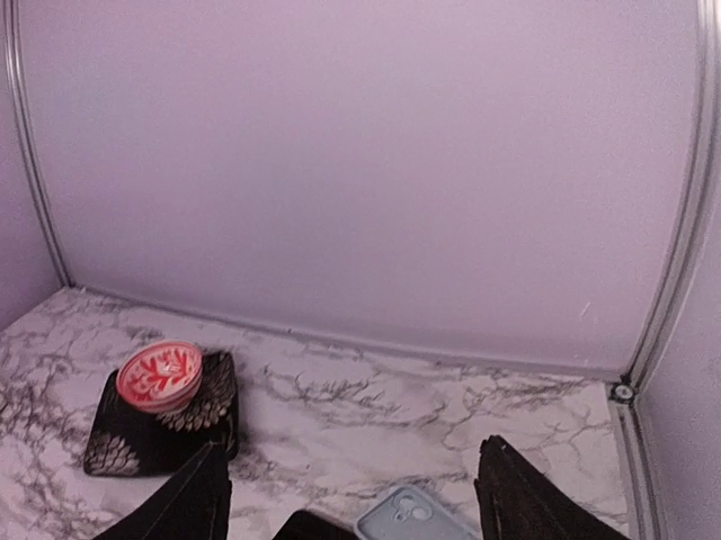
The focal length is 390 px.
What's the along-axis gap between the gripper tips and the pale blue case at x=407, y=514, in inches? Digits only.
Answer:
4.6
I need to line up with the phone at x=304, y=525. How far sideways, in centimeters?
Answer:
left by 4.3
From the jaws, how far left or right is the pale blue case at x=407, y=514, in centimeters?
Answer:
right by 5.2
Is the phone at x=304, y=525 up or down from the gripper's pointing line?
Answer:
down
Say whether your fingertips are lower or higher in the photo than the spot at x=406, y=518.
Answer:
higher
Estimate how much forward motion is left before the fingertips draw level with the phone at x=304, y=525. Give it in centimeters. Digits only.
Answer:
10.4
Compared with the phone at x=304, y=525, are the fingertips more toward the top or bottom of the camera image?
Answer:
top
